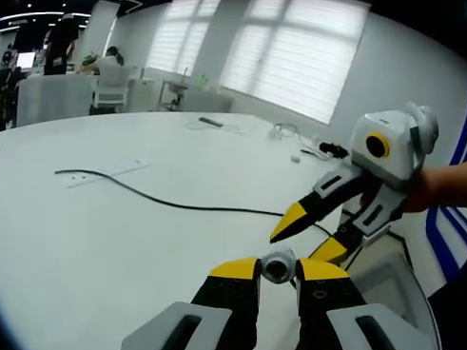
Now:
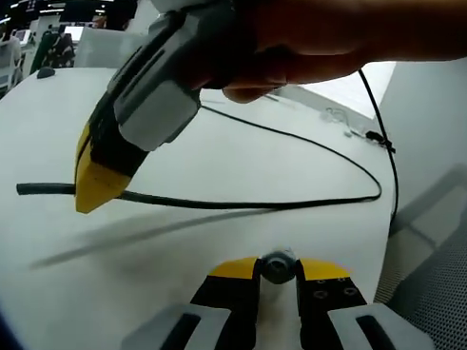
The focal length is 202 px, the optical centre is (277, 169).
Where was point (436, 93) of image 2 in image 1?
[393, 93]
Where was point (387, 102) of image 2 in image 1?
[342, 106]
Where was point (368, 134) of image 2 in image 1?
[322, 146]
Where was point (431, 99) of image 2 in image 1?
[388, 99]
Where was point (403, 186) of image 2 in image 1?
hidden
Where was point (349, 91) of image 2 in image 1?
[301, 97]
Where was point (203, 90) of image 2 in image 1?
[134, 144]
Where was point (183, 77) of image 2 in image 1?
moved
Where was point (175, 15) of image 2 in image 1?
moved
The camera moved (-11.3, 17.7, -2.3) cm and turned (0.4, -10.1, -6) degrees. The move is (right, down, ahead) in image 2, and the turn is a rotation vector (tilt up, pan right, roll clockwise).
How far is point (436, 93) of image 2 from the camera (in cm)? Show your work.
Same point in image 1: (393, 93)
Lens distortion: too large to triangulate
Depth by eye: about 169.8 cm
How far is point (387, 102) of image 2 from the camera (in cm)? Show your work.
Same point in image 1: (342, 106)
Lens distortion: too large to triangulate
Depth by eye: about 208.7 cm
